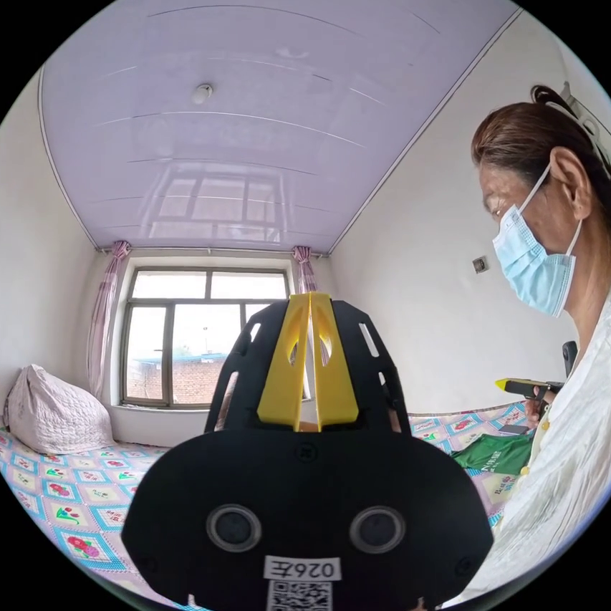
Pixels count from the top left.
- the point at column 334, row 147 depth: 5ft.
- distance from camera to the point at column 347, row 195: 7ft.
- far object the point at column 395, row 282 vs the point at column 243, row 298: The point at column 243, row 298.
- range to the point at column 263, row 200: 7ft.
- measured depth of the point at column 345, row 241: 10ft.
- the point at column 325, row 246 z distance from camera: 10ft.
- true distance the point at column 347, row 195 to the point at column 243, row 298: 6ft.
